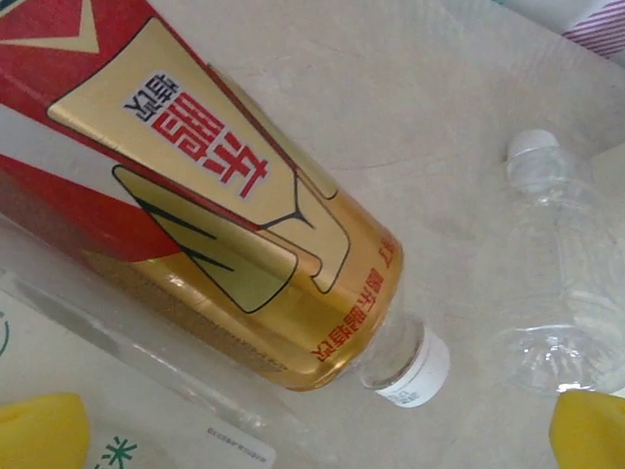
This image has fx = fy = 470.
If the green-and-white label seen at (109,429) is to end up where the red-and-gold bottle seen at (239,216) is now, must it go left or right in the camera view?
Right

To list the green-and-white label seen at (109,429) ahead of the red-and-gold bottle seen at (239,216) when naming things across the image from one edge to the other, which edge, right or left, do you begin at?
Left

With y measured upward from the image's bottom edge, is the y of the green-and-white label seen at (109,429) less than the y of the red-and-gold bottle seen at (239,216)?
Yes

